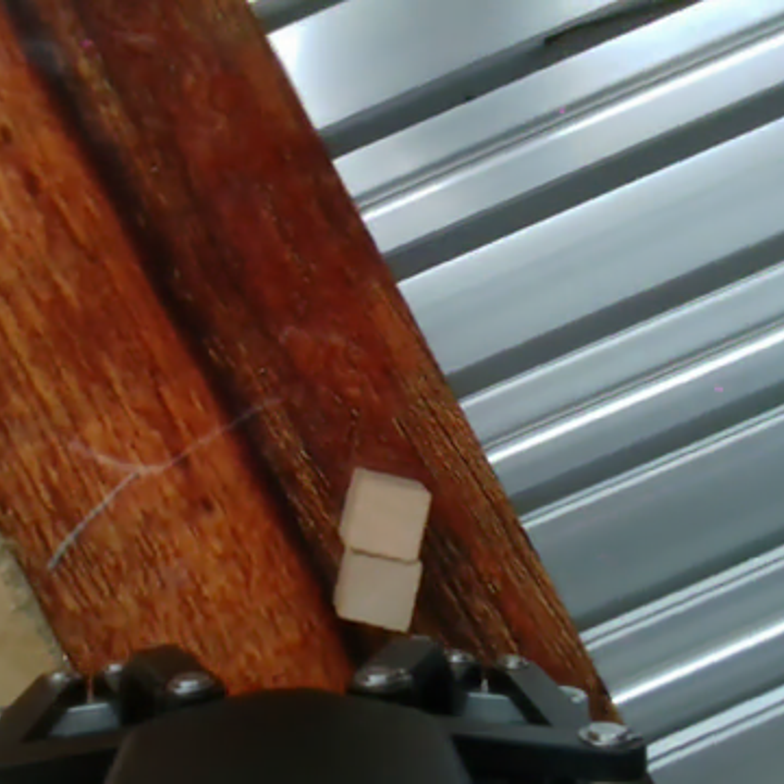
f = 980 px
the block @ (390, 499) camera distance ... 266 mm
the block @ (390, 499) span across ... 22 mm
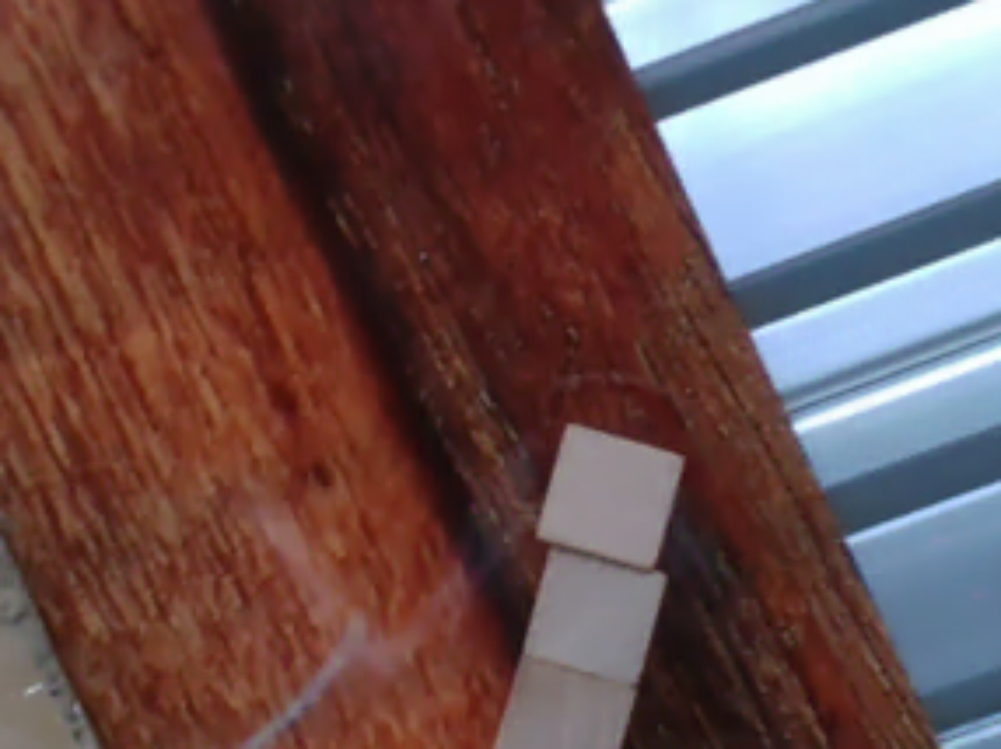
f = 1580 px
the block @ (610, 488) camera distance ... 255 mm
